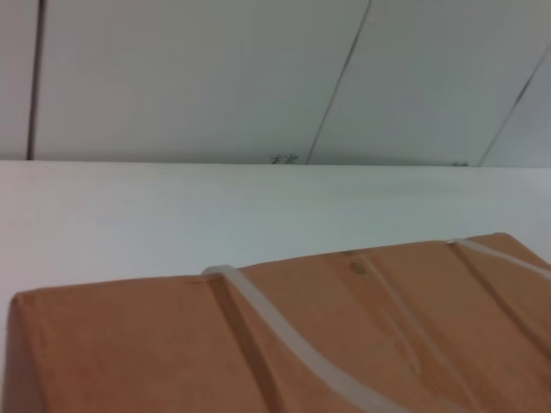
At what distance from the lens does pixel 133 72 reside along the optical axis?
49.5 centimetres

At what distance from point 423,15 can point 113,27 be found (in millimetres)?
330

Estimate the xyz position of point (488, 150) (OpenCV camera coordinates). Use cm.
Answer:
(31.8, -8.5, 76.8)

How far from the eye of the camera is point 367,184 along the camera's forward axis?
2.129ft

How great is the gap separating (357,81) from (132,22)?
0.261 m

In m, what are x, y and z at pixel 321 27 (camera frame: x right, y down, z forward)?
(0.053, -0.187, 0.543)

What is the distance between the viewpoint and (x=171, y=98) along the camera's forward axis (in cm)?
52.7

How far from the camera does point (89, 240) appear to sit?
0.432m

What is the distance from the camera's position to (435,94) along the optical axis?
66.0cm

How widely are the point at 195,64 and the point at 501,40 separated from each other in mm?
384

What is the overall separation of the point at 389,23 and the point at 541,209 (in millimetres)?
353

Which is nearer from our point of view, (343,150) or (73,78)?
(73,78)

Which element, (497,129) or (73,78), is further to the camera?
(497,129)

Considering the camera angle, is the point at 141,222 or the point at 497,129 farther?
the point at 497,129

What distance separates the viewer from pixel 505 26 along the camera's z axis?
0.633 m

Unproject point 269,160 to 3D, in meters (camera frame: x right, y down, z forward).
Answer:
(0.000, -0.058, 0.631)

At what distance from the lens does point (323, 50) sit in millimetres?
561

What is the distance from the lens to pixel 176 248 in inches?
17.69

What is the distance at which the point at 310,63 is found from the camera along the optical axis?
0.565m

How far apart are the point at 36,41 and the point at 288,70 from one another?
246 millimetres

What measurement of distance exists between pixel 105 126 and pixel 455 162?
1.615 feet
